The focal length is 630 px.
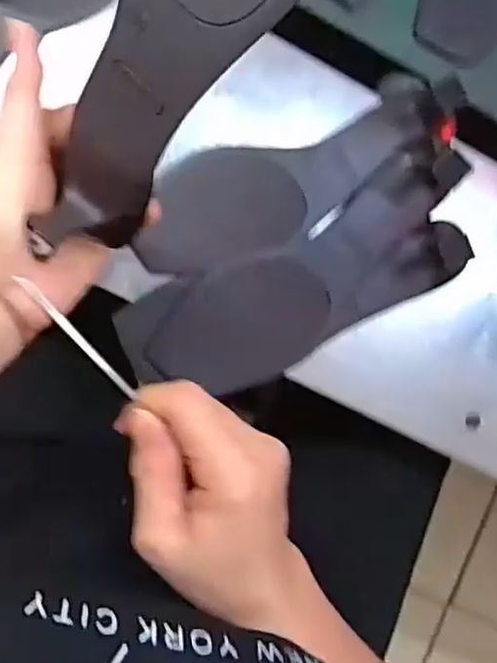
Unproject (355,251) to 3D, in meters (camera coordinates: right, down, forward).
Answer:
(0.072, -0.054, 0.417)

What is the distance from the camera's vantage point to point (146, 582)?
286 mm

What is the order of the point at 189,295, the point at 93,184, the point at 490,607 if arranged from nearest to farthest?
1. the point at 93,184
2. the point at 189,295
3. the point at 490,607

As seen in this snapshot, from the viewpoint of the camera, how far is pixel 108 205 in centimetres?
27.4

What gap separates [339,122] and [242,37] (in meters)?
0.206

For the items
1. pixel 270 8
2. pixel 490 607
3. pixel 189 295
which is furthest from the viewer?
pixel 490 607

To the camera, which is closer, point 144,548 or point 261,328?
point 144,548

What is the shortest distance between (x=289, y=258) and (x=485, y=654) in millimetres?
1244

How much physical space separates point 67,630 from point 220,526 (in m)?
0.077

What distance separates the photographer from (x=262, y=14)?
0.722ft

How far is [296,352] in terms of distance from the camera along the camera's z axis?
41.7cm

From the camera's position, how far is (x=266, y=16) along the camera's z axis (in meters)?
0.220

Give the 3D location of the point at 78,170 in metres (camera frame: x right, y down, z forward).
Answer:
(-0.073, -0.070, 0.272)

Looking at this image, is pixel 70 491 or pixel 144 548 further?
pixel 70 491

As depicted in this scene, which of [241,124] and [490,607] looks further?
[490,607]

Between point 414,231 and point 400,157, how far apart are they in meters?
0.050

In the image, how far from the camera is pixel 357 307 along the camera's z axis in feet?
1.383

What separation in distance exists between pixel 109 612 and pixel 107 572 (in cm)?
3.6

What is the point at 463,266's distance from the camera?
1.425ft

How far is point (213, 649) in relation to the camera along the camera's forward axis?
258 millimetres

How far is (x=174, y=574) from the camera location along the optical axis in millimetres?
292

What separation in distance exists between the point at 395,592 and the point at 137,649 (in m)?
0.328

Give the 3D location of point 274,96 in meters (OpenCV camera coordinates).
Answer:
(0.018, -0.157, 0.414)
